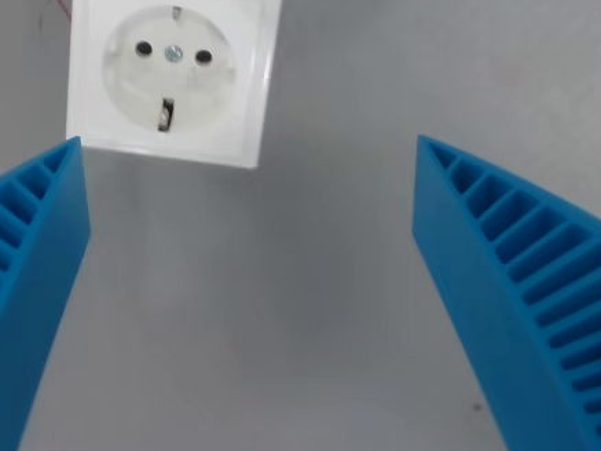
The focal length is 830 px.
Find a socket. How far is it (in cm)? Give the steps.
Pixel: (176, 10)
Edge pixels: (71, 30), (271, 59)
Span in the image = √((271 - 71)² + (59 - 30)²) = 202 px
True span ≈ 5.9 cm
Distance = focal length × true span / span in the image = 830 × 5.9 / 202 = 24.2 cm
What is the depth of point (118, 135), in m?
0.255
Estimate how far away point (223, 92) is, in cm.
25.4
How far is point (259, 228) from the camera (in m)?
0.326
